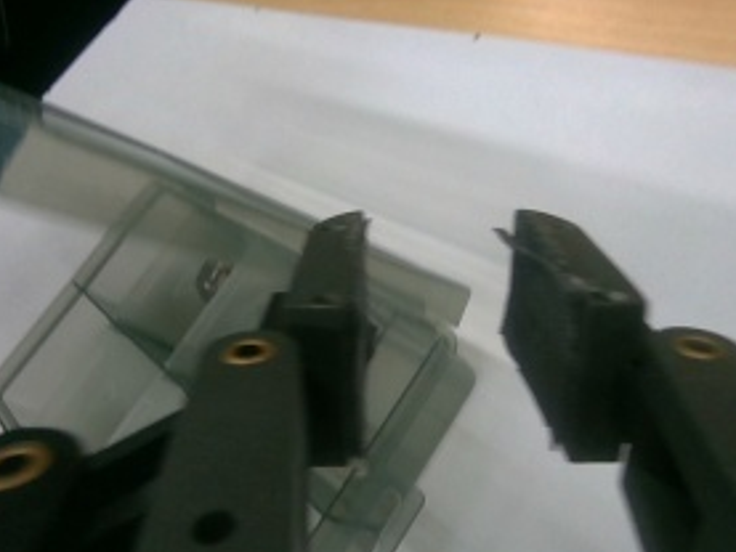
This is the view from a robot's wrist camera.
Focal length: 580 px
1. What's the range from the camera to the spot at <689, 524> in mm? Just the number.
61
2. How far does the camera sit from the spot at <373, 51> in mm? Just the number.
334
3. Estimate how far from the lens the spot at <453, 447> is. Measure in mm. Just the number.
202
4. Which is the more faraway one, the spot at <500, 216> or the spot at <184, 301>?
spot at <184, 301>
